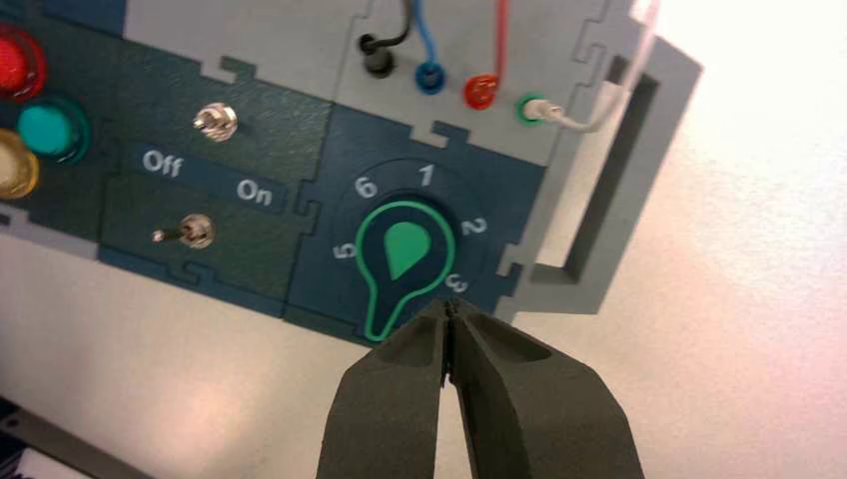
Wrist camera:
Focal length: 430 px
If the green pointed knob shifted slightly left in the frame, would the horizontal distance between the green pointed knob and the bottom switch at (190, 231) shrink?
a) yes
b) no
a) yes
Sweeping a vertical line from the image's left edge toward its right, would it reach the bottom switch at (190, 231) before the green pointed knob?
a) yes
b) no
a) yes
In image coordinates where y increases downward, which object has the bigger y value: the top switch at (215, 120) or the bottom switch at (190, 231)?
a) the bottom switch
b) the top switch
a) the bottom switch
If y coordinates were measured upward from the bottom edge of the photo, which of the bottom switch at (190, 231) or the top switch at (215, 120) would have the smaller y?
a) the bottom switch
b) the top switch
a) the bottom switch
